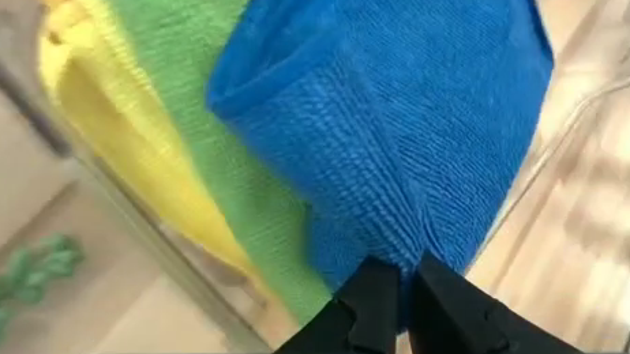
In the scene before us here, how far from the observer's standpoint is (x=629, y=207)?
47.6 cm

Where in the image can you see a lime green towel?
(172, 48)

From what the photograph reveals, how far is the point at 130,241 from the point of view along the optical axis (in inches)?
7.09

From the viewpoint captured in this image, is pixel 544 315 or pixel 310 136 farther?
pixel 544 315

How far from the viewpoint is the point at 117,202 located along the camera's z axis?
176 millimetres

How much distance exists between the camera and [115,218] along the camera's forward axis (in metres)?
0.176

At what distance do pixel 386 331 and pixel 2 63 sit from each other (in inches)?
6.07

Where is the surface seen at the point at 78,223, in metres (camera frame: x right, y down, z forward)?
(-0.086, 0.017, 0.170)

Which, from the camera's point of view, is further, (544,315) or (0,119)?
(544,315)

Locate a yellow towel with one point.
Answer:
(126, 143)

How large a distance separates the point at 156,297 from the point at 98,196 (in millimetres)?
48

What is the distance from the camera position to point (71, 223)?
0.168 m

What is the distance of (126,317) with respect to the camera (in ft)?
0.598

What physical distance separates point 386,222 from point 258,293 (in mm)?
132

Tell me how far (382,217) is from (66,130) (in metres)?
0.124

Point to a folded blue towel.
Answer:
[383,102]

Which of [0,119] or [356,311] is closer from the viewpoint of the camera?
[356,311]

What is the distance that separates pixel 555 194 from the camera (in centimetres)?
37.2

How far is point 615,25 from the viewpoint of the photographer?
0.404m

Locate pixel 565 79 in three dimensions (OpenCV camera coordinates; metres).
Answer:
(0.215, -0.084, 0.361)
